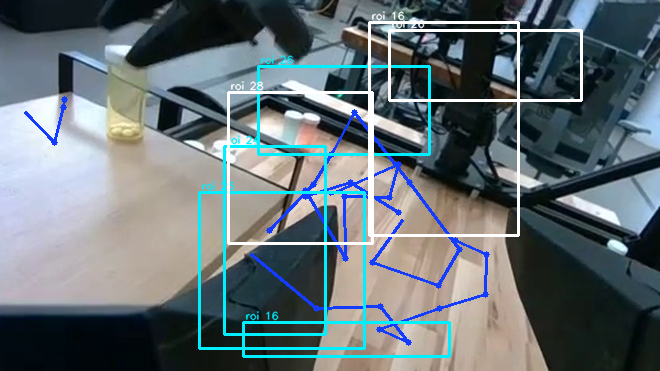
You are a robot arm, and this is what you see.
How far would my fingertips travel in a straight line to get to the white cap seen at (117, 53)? About 10.1 inches
